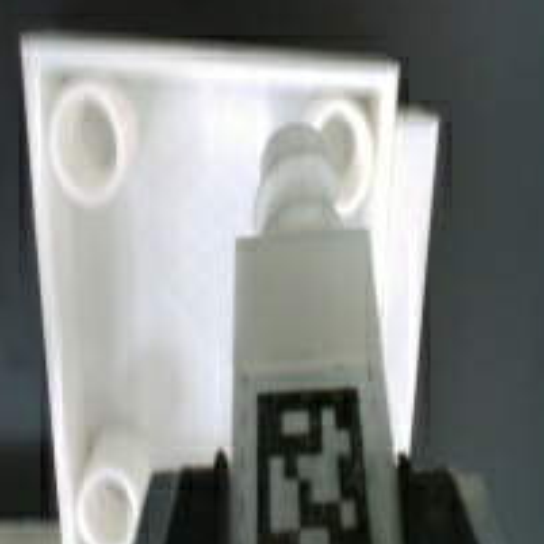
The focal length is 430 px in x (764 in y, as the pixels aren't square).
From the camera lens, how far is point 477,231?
242 mm

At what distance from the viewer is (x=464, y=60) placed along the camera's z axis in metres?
0.224

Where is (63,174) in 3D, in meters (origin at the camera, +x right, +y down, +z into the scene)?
(-0.095, -0.025, 0.198)

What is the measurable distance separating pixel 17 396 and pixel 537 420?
1.026ft

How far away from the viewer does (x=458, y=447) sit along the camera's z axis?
0.269m

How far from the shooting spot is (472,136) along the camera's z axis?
23.2 centimetres

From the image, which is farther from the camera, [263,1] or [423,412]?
[423,412]

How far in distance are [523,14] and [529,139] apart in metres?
0.038

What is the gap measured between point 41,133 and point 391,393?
0.601 feet

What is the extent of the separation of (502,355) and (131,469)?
8.71 inches

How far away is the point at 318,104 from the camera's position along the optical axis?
0.211m

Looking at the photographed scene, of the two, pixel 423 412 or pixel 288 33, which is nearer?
pixel 288 33

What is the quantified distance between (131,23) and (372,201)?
131 mm

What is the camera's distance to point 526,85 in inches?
8.98

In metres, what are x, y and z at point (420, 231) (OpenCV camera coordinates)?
(0.075, -0.011, 0.213)

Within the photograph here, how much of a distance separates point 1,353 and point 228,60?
0.156 m

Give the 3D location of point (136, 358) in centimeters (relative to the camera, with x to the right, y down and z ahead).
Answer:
(-7.7, 2.8, 24.5)

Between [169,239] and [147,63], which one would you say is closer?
[147,63]

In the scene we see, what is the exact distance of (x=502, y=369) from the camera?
0.260 metres

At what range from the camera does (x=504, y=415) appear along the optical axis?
266mm

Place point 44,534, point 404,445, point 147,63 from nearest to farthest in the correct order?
point 147,63 → point 404,445 → point 44,534

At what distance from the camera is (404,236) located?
21.2 centimetres

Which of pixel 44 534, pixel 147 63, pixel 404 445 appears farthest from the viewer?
pixel 44 534
